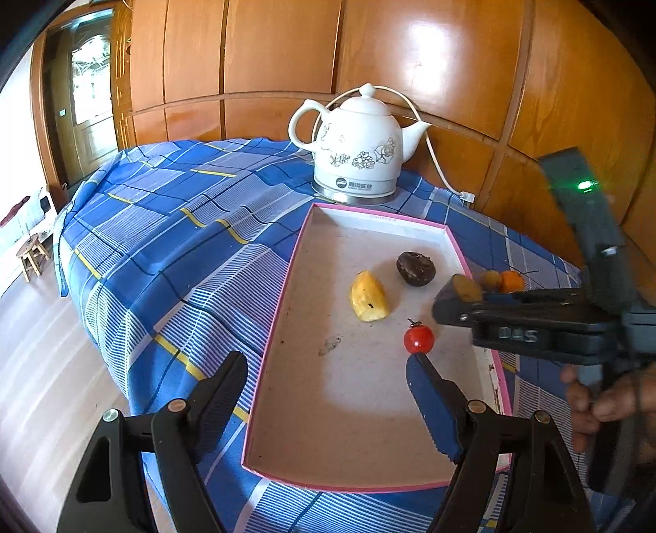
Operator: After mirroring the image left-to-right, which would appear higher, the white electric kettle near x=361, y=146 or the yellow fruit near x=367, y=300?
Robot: the white electric kettle
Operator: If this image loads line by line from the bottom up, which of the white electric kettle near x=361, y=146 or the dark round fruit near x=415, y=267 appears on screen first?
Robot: the dark round fruit
